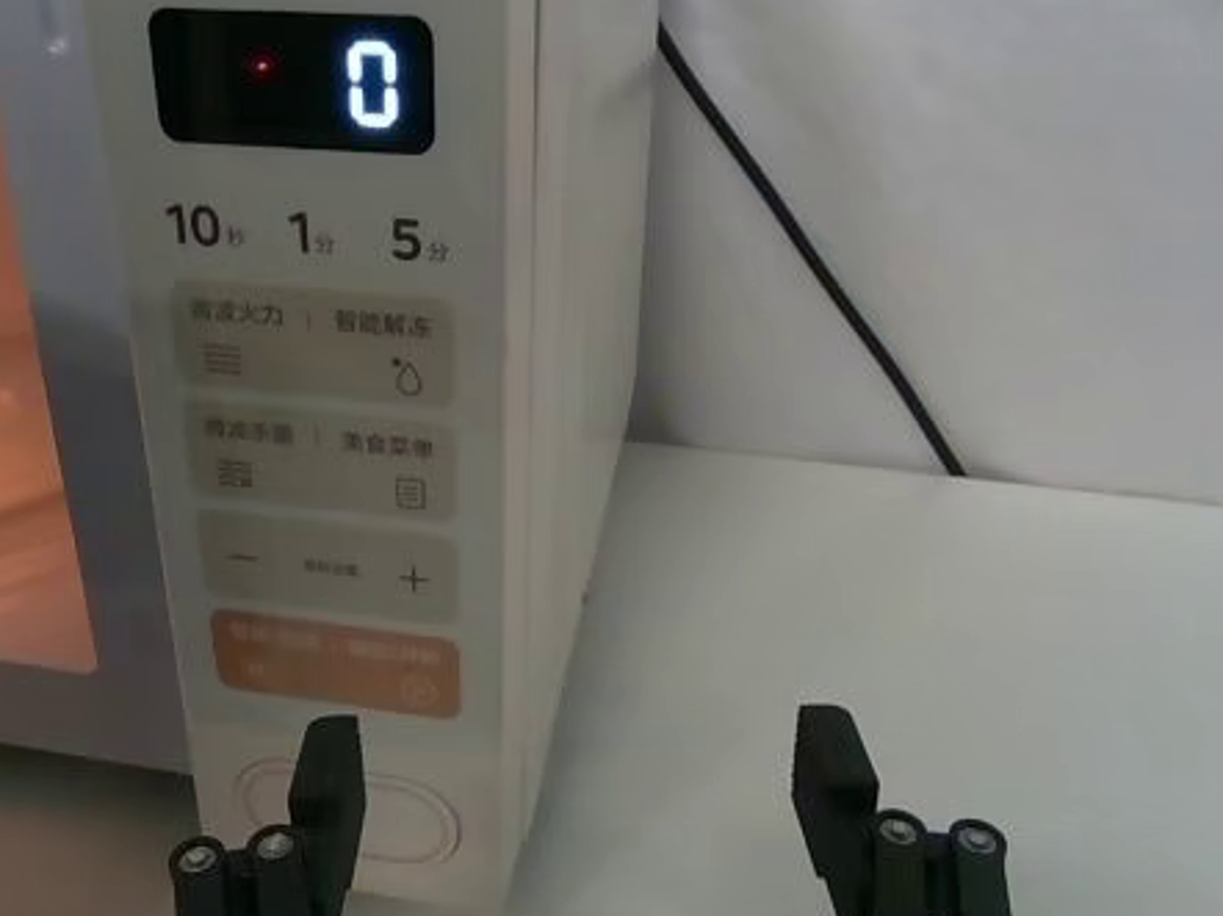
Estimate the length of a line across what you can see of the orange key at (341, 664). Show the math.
Physical size: about 5.9 cm
Edges: (213, 645), (459, 682)
Size in the image = sqrt((459 - 213)^2 + (682 - 645)^2) = 249 px
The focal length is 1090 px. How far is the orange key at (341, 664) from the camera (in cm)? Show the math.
Distance from the camera = focal length * physical size / size in the image = 1090 * 5.9 / 249 = 25.8 cm
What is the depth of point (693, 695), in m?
0.378
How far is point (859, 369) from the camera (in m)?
0.507
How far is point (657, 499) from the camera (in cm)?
49.5
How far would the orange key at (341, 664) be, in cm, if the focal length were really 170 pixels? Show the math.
Distance from the camera = focal length * physical size / size in the image = 170 * 5.9 / 249 = 4.0 cm
